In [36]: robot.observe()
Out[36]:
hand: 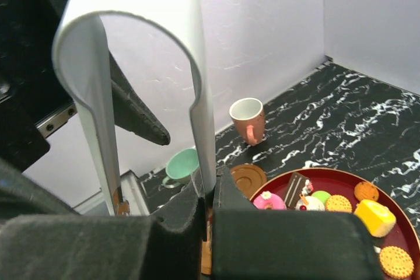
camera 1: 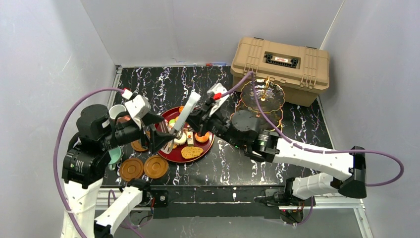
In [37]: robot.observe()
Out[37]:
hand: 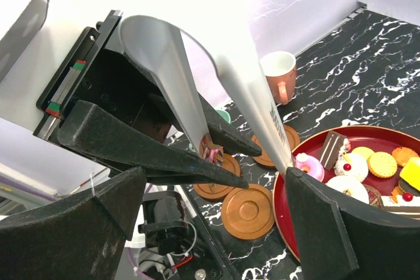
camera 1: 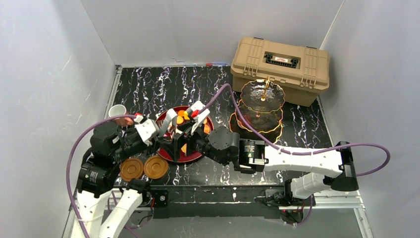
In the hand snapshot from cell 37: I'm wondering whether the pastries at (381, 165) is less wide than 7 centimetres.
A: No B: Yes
B
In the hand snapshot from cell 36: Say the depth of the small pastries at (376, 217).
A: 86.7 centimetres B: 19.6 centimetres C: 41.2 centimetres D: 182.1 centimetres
C
